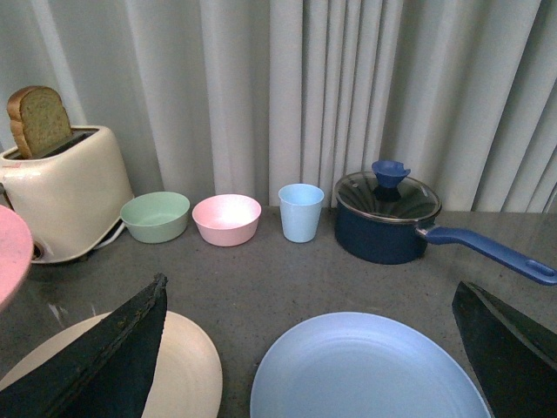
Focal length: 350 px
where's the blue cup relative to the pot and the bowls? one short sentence The blue cup is between the pink bowl and the dark blue pot.
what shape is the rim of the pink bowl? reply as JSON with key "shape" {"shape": "round"}
Give me the depth of the cream plate @ <187, 367>. (Unit: centimetres) Answer in a sentence. The cream plate @ <187, 367> lies at roughly 36.8 cm from the camera.
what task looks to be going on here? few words Handling toy kitchen items
Relative to the camera, is point <432, 77> nearer than the light blue plate @ <365, 370>? (Y/N) N
Estimate depth: point <37, 105>. (Unit: centimetres) Answer in a sentence. Point <37, 105> has a depth from the camera of 51.5 cm.
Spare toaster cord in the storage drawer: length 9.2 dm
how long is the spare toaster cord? 9.2 dm
